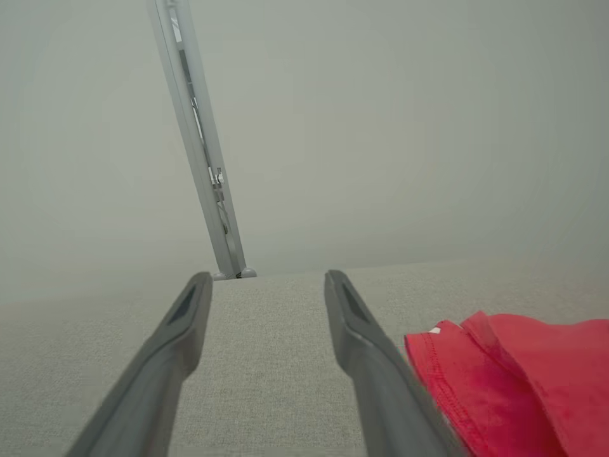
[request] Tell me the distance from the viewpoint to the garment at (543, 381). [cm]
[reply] 19.3 centimeters
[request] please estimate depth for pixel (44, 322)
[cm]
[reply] 42.8 centimeters
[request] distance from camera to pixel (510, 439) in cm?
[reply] 17.4 centimeters
